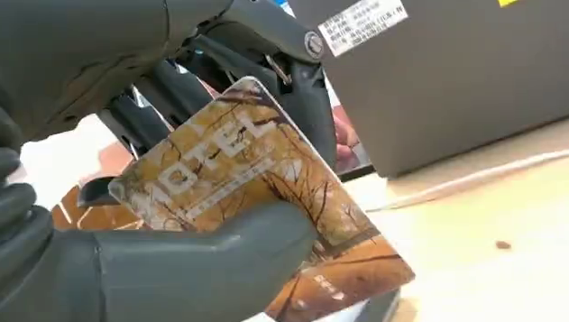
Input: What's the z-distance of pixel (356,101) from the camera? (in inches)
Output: Its depth is about 11.6 in.
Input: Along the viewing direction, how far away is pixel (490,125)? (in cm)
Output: It's 27.0 cm away.
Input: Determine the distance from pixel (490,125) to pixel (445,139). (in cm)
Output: Around 3.2 cm.
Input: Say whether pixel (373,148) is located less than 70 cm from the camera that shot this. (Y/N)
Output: Y
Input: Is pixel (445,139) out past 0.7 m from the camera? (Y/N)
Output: N
